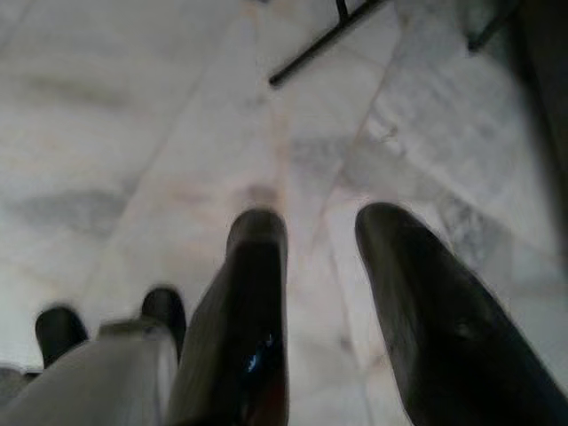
Input: What's the camera depth reading for pixel 193,115? No need to be exact.
Output: 0.64 m.
Input: Could you estimate how far the tiled floor at 133,134 is from the camera? No need to be exact.
Output: 0.62 m.
Input: How far off is pixel 533,91 from whoever took this picture? No need to be exact.
Output: 0.79 m.
Input: Do you think pixel 342,22 or pixel 308,308 is closer to the camera?
Output: Pixel 342,22.
